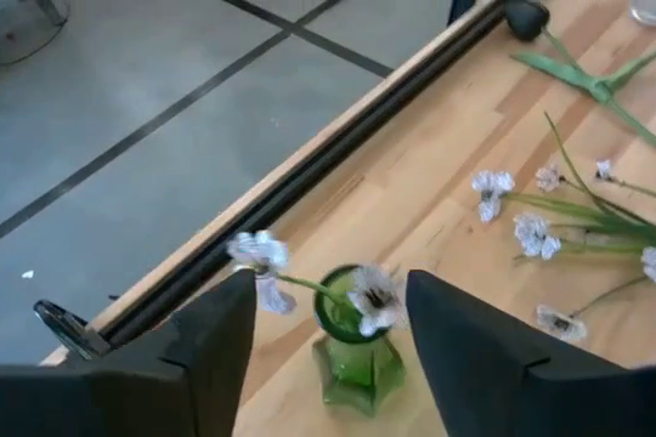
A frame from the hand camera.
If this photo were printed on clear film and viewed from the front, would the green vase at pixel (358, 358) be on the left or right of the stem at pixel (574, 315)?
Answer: Left.
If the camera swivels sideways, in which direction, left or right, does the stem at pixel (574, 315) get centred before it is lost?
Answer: Right.
